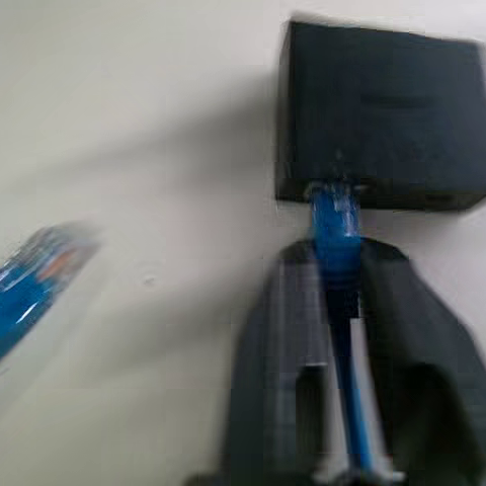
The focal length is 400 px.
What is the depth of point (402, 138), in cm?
9.4
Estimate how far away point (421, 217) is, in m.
0.105
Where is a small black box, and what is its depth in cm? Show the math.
Pixel: (387, 112)
Opposite edges: (382, 209), (399, 31)
Size in pixels = sqrt((399 - 382)**2 + (209 - 31)**2) = 179 px
Actual size ~ 4.5 cm
Depth = focal length * actual size / size in pixels = 400 * 4.5 / 179 = 10.1 cm
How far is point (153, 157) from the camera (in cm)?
11.0
